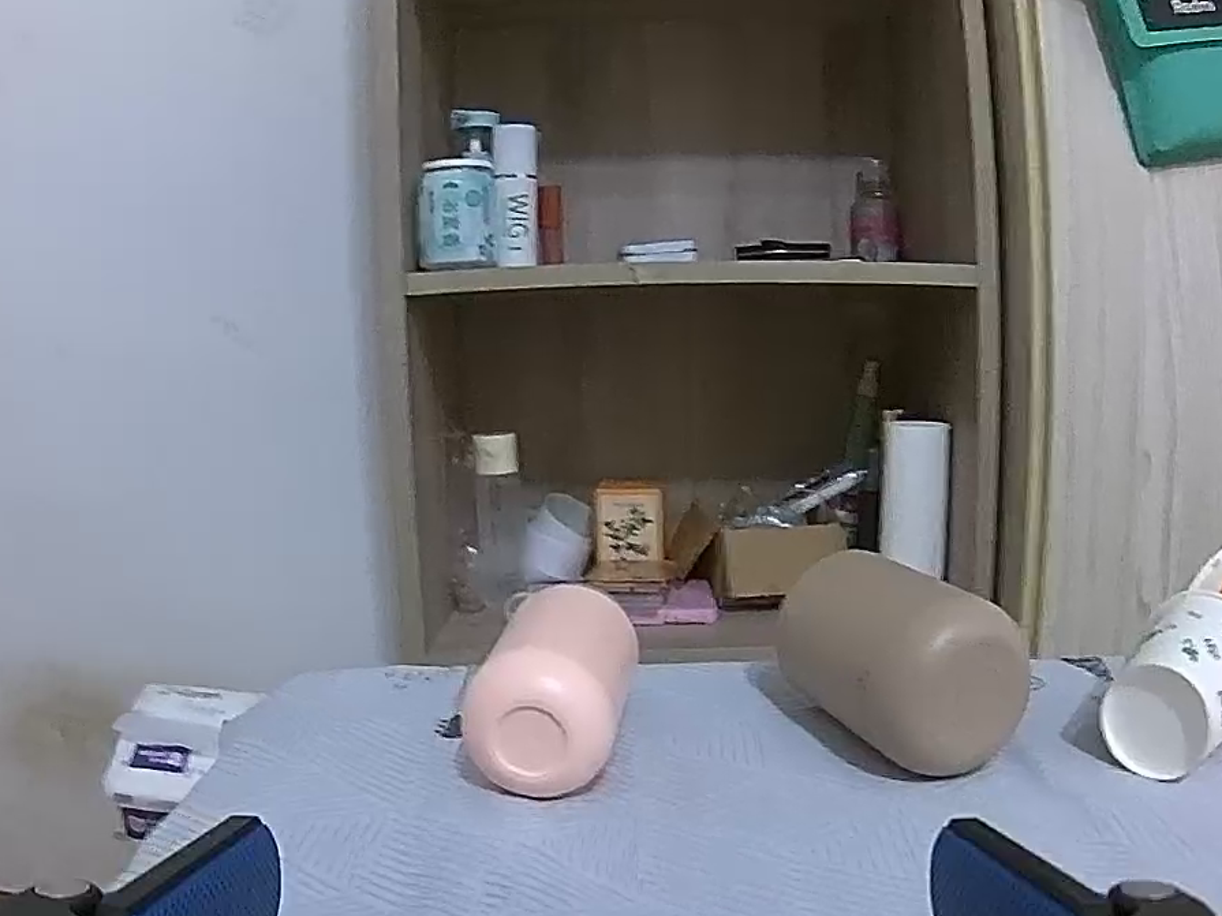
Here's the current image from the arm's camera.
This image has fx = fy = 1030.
If I drag the taupe cup seen at [904, 662] straight away from the pink cup seen at [549, 690], which way does it move in the image, left or right?
A: left B: right
Answer: B
If this photo were flipped horizontally, which side of the white floral paper cup seen at [1187, 683] would the taupe cup seen at [904, 662] appear on, right or left?
A: right B: left
Answer: A
With zero at the image's left edge, would a horizontal ruler reading at the white floral paper cup seen at [1187, 683] exceed one at the pink cup seen at [549, 690]?
A: yes B: no
Answer: A
